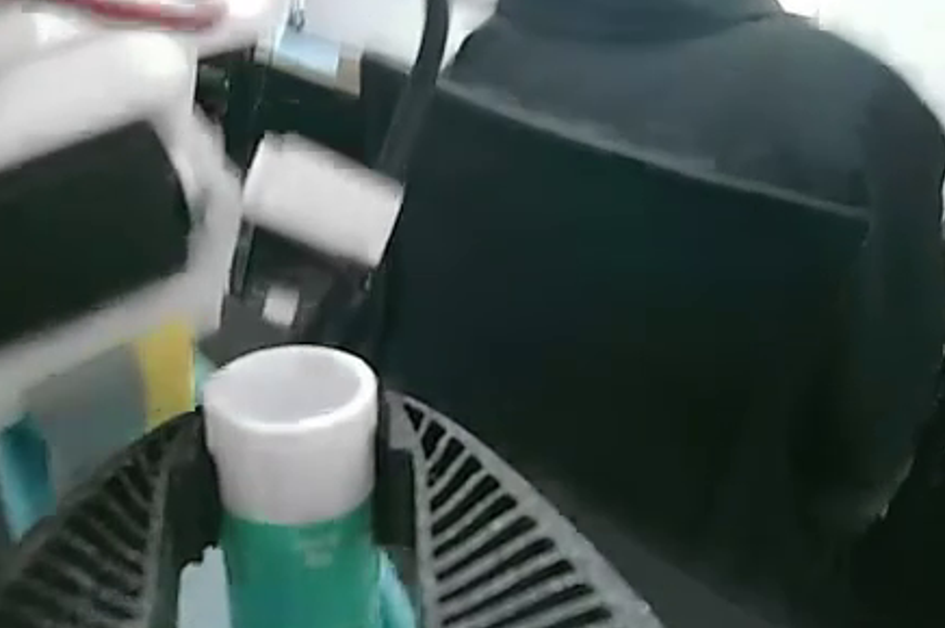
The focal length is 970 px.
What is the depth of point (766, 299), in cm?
68.0
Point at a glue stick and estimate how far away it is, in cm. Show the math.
Position in the image: (293, 408)
Edges: (229, 571), (379, 568)
Apparent size = sqrt((379 - 229)**2 + (571 - 568)**2) = 150 px
Physical size ~ 2.0 cm
Depth = focal length * physical size / apparent size = 970 * 2.0 / 150 = 12.9 cm
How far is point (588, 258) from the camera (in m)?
0.743
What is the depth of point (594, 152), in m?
0.709
